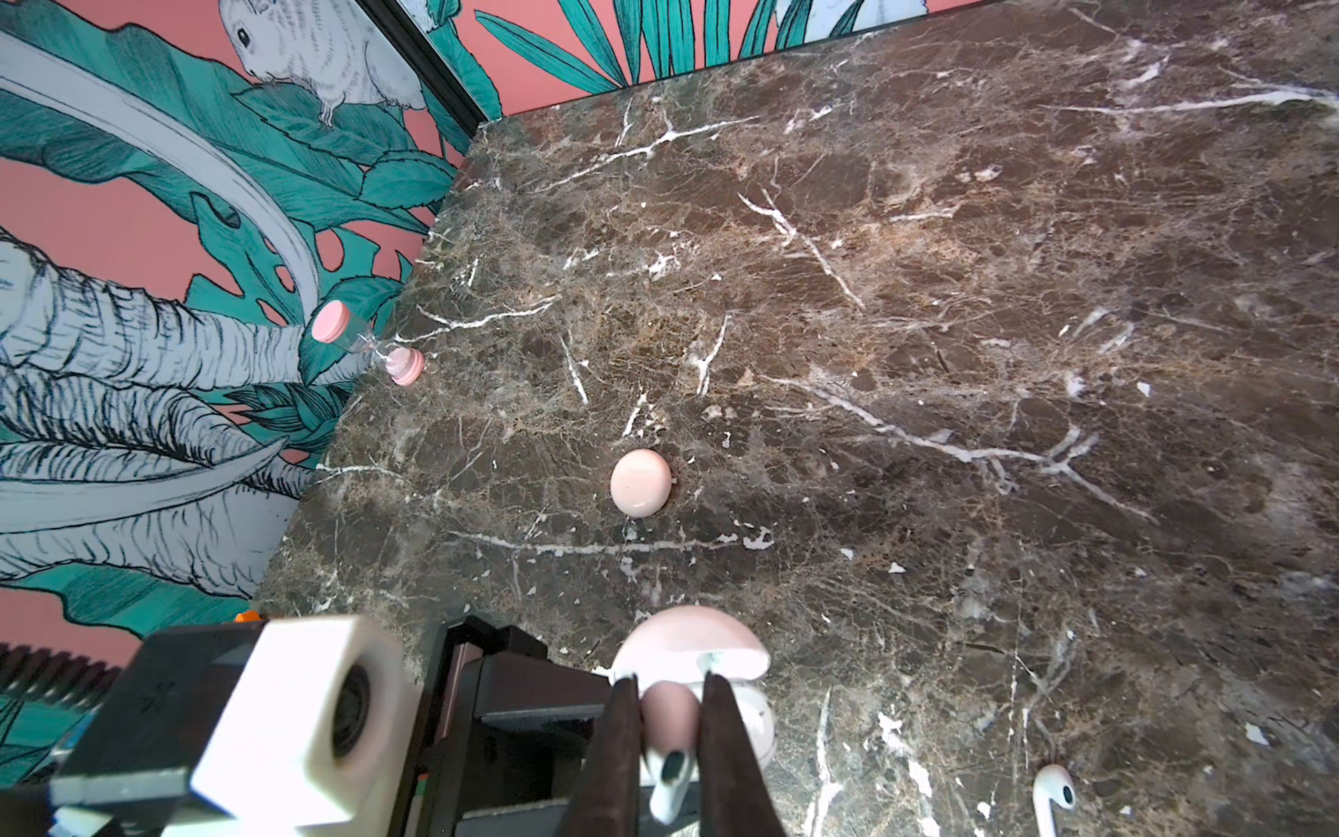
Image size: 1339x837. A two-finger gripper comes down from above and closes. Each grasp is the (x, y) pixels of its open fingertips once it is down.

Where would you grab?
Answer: [[622, 526], [668, 444]]

